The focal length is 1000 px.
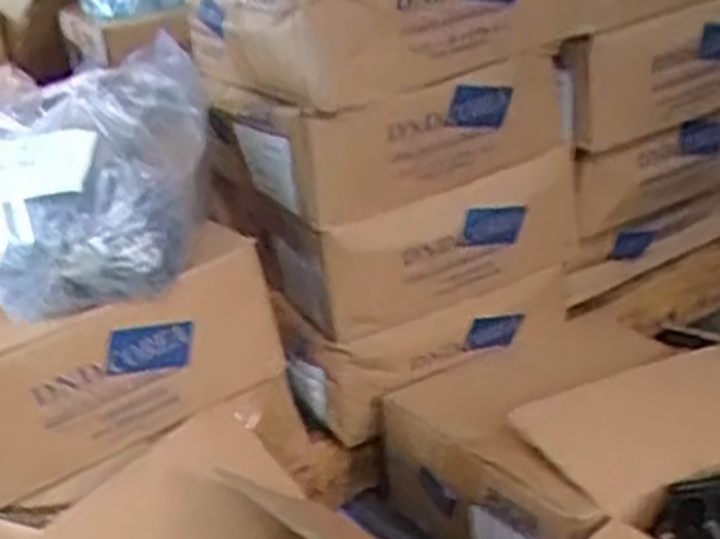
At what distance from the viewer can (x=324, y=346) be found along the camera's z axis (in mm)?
1083

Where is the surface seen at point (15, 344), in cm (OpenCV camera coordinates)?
(-29.5, 6.4, 84.9)

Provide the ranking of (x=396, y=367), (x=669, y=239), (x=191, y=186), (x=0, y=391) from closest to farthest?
(x=0, y=391), (x=191, y=186), (x=396, y=367), (x=669, y=239)

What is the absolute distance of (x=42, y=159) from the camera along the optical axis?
880 mm

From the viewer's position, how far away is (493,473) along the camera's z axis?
927 millimetres

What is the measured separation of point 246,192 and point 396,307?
0.25m

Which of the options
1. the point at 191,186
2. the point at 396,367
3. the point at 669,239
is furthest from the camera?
the point at 669,239

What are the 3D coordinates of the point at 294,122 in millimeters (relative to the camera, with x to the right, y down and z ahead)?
(-66, -150, 1018)

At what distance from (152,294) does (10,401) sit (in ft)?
0.50

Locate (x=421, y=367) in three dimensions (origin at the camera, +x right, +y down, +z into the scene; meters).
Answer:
(0.068, 0.109, 1.110)

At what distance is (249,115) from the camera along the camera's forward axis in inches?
41.98

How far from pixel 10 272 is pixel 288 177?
0.31 metres

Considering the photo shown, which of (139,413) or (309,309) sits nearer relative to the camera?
(139,413)

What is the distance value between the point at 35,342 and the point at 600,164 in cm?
61.8

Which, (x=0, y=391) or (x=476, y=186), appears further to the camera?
(x=476, y=186)

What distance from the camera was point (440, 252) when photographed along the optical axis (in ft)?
3.49

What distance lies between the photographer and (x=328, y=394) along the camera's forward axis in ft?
3.66

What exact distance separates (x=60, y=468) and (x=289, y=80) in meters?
0.46

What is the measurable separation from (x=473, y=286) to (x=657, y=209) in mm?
284

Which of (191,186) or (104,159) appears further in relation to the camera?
(191,186)

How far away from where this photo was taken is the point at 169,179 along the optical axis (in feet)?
3.06

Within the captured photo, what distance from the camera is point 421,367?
111.0 centimetres

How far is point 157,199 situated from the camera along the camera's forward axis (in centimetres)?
90.5
